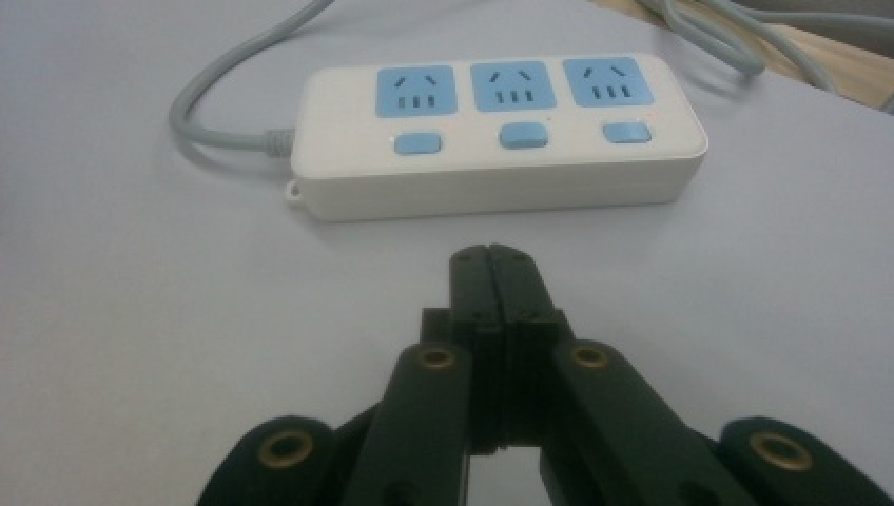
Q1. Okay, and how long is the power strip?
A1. 166 mm

